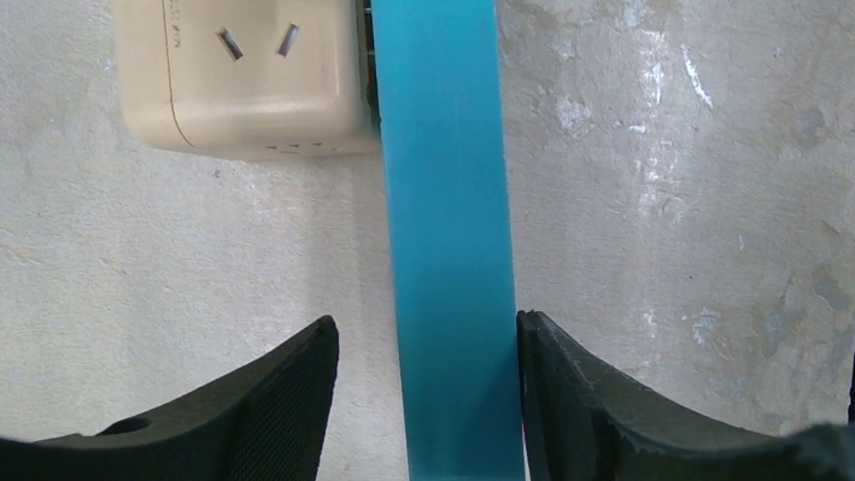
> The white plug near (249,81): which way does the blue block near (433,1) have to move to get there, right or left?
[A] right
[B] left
B
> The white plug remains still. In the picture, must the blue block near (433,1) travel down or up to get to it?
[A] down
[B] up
A
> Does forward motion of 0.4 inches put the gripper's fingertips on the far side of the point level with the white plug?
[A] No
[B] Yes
A
